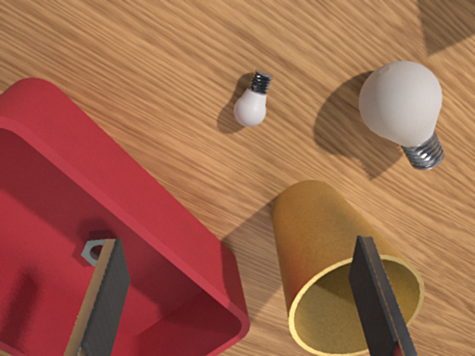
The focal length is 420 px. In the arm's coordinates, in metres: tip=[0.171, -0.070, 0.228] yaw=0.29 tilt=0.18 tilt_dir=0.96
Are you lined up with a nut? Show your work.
Nut: pixel (93, 240)
Going straight down, the gripper lands at: (198, 80)
Error right in the image ≈ -0.091 m
Error up in the image ≈ -0.118 m
Image right, in the arm's axes = (cos(yaw), sin(yaw)) = (cos(0.29), sin(0.29)) = (0.958, 0.286)
Image up, in the arm's axes = (-sin(yaw), cos(yaw)) = (-0.286, 0.958)
Move = error right × image right + error up × image up = -0.091 × (0.958, 0.286) + (-0.118) × (-0.286, 0.958) = (-0.053, -0.139) m
Target = tip + move = (0.171, -0.070) + (-0.053, -0.139) = (0.118, -0.209) m
Distance to move = √((-0.053)² + (-0.139)²) = 0.149 m
Lined up (within 0.02 m)? 0.149 ≥ 0.02, so no
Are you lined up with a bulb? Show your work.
Bulb: pixel (253, 100)
Going straight down, the gripper lands at: (198, 80)
Error right in the image ≈ 0.035 m
Error up in the image ≈ -0.011 m
Image right, in the arm's axes = (cos(yaw), sin(yaw)) = (cos(0.29), sin(0.29)) = (0.958, 0.286)
Image up, in the arm's axes = (-sin(yaw), cos(yaw)) = (-0.286, 0.958)
Move = error right × image right + error up × image up = 0.035 × (0.958, 0.286) + (-0.011) × (-0.286, 0.958) = (0.037, -0.001) m
Target = tip + move = (0.171, -0.070) + (0.037, -0.001) = (0.208, -0.071) m
Distance to move = √(0.037² + (-0.001)²) = 0.037 m
Lined up (within 0.02 m)? 0.037 ≥ 0.02, so no
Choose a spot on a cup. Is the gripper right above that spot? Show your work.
Cup: pixel (320, 247)
Going straight down, the gripper lands at: (198, 80)
Error right in the image ≈ 0.065 m
Error up in the image ≈ -0.083 m
Image right, in the arm's axes = (cos(yaw), sin(yaw)) = (cos(0.29), sin(0.29)) = (0.958, 0.286)
Image up, in the arm's axes = (-sin(yaw), cos(yaw)) = (-0.286, 0.958)
Move = error right × image right + error up × image up = 0.065 × (0.958, 0.286) + (-0.083) × (-0.286, 0.958) = (0.086, -0.061) m
Target = tip + move = (0.171, -0.070) + (0.086, -0.061) = (0.257, -0.131) m
Distance to move = √(0.086² + (-0.061)²) = 0.105 m
Lined up (within 0.02 m)? 0.105 ≥ 0.02, so no
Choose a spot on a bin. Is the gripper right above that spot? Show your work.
Bin: pixel (63, 226)
Going straight down, the gripper lands at: (198, 80)
Error right in the image ≈ -0.114 m
Error up in the image ≈ -0.111 m
Image right, in the arm's axes = (cos(yaw), sin(yaw)) = (cos(0.29), sin(0.29)) = (0.958, 0.286)
Image up, in the arm's axes = (-sin(yaw), cos(yaw)) = (-0.286, 0.958)
Move = error right × image right + error up × image up = -0.114 × (0.958, 0.286) + (-0.111) × (-0.286, 0.958) = (-0.077, -0.139) m
Target = tip + move = (0.171, -0.070) + (-0.077, -0.139) = (0.094, -0.209) m
Distance to move = √((-0.077)² + (-0.139)²) = 0.159 m
Lined up (within 0.02 m)? 0.159 ≥ 0.02, so no
